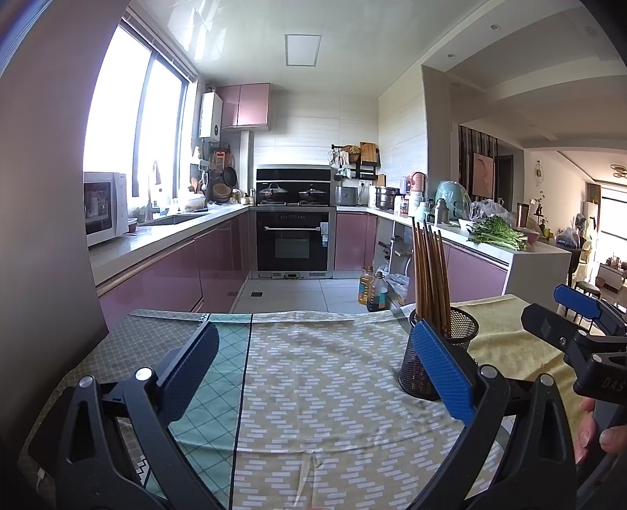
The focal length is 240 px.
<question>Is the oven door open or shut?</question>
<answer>The oven door is shut.</answer>
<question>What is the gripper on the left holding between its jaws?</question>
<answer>The left gripper isn't holding anything.</answer>
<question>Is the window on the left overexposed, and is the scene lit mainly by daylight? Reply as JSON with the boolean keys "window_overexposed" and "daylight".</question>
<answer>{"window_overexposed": true, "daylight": true}</answer>
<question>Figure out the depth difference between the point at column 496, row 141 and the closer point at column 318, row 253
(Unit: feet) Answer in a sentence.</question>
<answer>Seen from the camera, the point at column 496, row 141 lies further off than the point at column 318, row 253 by about 1.4 ft.</answer>
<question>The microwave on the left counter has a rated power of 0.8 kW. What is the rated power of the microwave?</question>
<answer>The microwave's rated power is 0.8 kW.</answer>
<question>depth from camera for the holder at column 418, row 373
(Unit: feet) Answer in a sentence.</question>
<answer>The z-distance from the camera to the holder at column 418, row 373 is 0.8 ft.</answer>
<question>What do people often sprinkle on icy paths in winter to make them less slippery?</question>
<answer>Salt or grit</answer>
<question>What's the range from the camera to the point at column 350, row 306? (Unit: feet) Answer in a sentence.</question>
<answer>The point at column 350, row 306 appears at a camera distance of 6.8 ft.</answer>
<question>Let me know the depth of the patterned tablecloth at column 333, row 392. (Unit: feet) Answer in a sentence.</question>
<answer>Looking through the camera, the patterned tablecloth at column 333, row 392 is about 0.9 ft away.</answer>
